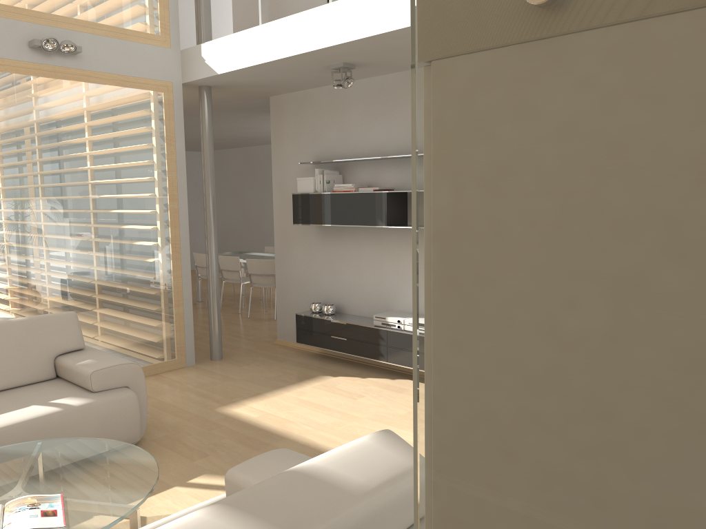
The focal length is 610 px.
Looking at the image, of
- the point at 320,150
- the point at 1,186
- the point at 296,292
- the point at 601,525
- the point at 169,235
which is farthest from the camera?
the point at 296,292

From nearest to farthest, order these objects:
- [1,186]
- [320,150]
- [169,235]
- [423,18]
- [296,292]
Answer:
1. [423,18]
2. [1,186]
3. [169,235]
4. [320,150]
5. [296,292]

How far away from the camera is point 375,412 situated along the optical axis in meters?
4.59

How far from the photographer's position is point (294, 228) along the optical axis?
6.49 meters

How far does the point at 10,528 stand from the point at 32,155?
3349mm

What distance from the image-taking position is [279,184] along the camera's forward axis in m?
6.59

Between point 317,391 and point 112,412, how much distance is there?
5.91 feet

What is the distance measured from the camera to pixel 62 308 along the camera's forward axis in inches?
199

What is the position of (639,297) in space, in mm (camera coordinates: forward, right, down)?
(302, 142, 17)

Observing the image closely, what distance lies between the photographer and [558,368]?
0.33 metres

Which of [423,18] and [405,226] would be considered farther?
[405,226]

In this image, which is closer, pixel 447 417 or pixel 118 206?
pixel 447 417

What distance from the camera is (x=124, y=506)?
8.23ft

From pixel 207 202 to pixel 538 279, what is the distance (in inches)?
231

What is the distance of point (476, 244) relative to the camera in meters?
0.36

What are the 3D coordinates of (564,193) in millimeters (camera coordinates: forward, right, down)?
(323, 112, -38)

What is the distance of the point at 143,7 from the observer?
213 inches

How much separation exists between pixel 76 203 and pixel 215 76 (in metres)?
1.62

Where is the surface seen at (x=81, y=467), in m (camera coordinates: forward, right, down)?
(2.89, -1.28, 0.96)

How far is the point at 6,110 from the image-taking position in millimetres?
4648

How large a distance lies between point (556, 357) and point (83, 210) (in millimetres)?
5367

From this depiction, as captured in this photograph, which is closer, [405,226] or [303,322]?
[405,226]

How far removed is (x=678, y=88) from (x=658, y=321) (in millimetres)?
110
